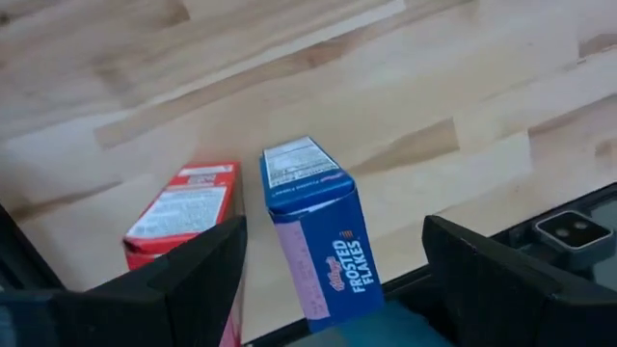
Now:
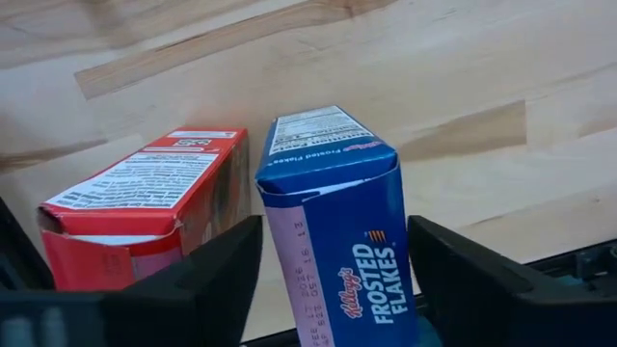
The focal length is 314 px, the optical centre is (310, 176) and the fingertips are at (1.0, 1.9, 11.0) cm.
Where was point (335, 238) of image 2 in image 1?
[321, 238]
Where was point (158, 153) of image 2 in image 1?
[180, 191]
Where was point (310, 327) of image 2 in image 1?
[310, 300]
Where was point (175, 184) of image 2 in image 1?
[206, 213]
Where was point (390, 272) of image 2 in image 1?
[359, 256]
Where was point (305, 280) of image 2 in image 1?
[304, 268]
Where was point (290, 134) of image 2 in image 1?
[280, 168]
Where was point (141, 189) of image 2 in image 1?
[183, 220]
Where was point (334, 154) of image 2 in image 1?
[314, 184]
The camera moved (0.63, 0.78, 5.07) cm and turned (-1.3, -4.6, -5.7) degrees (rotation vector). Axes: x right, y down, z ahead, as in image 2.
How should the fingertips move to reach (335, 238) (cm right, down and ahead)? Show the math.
In image 1: (321, 238)
Lens distortion: small
With the camera's turn undone = (321, 238) rotated by (1.3, 4.6, 5.7) degrees = (340, 233)
Parallax in x = 340 - 335 = 5 px, too small to triangulate
Depth by eye ≈ 8.8 cm
Right of the camera = (x - centre x) * depth / focal length = (335 - 310) * 8.8 / 314 = 0.7 cm
Down from the camera = (y - centre y) * depth / focal length = (238 - 176) * 8.8 / 314 = 1.7 cm
Offset = (right, down, depth) - fingertips = (0.7, 1.7, 8.8) - (1.0, 1.9, 11.0) = (-0.3, -0.2, -2.2) cm
Between the fingers? yes
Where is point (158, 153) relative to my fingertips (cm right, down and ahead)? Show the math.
In image 1: (180, 191)
Lens distortion: small
With the camera's turn undone = (180, 191) rotated by (1.3, 4.6, 5.7) degrees = (208, 172)
Parallax in x = 208 - 158 = 50 px
Pixels from centre = 208 - 310 = -102 px
Depth = (focal length * move right - pixels from centre * move ahead) / parallax = (314 * 0.63 - (-102) * 5.07) / 50 = (197.82 - (-517.14)) / 50 = 714.96 / 50 = 14.3 cm
Right of the camera = (x - centre x) * depth / focal length = (158 - 310) * 14.3 / 314 = -6.9 cm
Down from the camera = (y - centre y) * depth / focal length = (153 - 176) * 14.3 / 314 = -1.0 cm
Offset = (right, down, depth) - fingertips = (-6.9, -1.0, 14.3) - (1.0, 1.9, 11.0) = (-7.9, -2.9, 3.3) cm
Between the fingers? no
